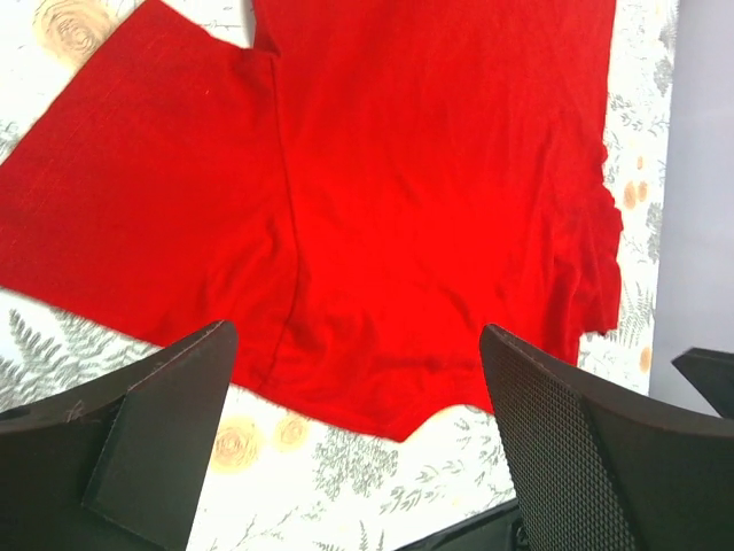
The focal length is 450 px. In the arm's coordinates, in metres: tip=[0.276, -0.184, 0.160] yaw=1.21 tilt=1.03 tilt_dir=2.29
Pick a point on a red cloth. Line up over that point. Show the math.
Red cloth: pixel (368, 186)
Spot straight below the gripper: (204, 306)
Offset right in the image ≈ 0.117 m
Offset up in the image ≈ 0.083 m
Image right, in the arm's axes = (cos(yaw), sin(yaw)) = (cos(1.21), sin(1.21)) = (0.353, 0.936)
Image up, in the arm's axes = (-sin(yaw), cos(yaw)) = (-0.936, 0.353)
Move = offset right * image right + offset up * image up = 0.117 * (0.353, 0.936) + 0.083 * (-0.936, 0.353) = (-0.036, 0.139) m
New position = tip + move = (0.276, -0.184) + (-0.036, 0.139) = (0.240, -0.045) m
Distance to move = sqrt((-0.036)^2 + 0.139^2) = 0.144 m
Lined up before moving (within 0.02 m)? 0.144 >= 0.02, so no
